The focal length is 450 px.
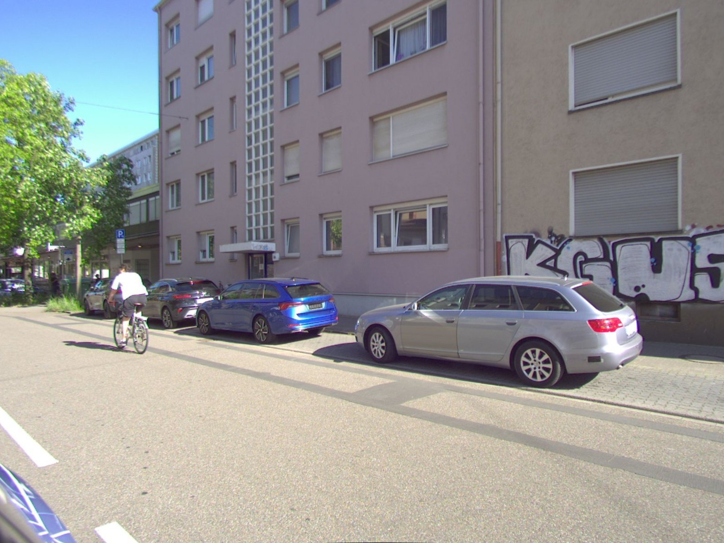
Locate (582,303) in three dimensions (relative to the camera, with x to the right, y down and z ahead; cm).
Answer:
(288, 41, 580)

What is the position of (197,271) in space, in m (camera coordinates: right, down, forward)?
(-7.79, 0.02, 21.84)

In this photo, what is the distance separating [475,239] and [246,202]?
440 inches

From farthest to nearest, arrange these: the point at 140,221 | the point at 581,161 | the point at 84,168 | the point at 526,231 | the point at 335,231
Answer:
the point at 140,221
the point at 84,168
the point at 335,231
the point at 526,231
the point at 581,161

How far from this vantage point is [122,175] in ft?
83.8

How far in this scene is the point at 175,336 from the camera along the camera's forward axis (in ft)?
41.8

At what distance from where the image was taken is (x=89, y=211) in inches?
921

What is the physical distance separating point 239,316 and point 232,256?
31.5 ft

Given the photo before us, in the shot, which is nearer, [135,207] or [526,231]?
[526,231]

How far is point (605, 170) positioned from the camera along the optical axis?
9.45 metres

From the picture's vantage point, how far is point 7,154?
25.5 meters

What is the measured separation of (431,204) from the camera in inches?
497

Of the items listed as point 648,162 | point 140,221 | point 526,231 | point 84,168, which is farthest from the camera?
point 140,221

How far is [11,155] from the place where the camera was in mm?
25656

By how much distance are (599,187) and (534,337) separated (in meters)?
5.20

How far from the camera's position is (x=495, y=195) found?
36.5 ft

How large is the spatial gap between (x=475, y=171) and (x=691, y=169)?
463 centimetres

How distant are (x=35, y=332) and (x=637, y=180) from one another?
55.2 ft

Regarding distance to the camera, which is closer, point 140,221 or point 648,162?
point 648,162

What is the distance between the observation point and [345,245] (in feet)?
48.6

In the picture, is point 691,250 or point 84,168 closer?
point 691,250

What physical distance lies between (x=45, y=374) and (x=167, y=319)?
249 inches

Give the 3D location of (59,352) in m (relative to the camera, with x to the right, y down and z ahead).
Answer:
(-6.45, 1.68, 9.93)
